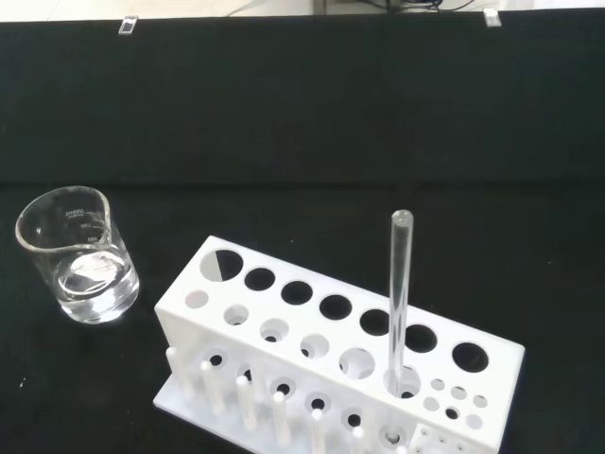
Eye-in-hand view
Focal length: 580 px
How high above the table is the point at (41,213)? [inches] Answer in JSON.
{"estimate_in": 3.4}
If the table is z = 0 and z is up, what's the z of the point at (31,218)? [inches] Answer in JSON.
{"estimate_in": 3.6}
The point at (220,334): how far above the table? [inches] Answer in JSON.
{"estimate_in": 3.4}
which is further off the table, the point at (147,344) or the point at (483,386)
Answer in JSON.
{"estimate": "point at (483,386)"}
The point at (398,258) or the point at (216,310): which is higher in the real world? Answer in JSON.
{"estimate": "point at (398,258)"}
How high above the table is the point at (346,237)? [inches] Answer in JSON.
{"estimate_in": 0.0}
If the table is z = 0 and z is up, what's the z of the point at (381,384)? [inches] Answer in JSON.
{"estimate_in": 3.5}
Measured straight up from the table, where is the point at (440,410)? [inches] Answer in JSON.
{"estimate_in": 3.6}
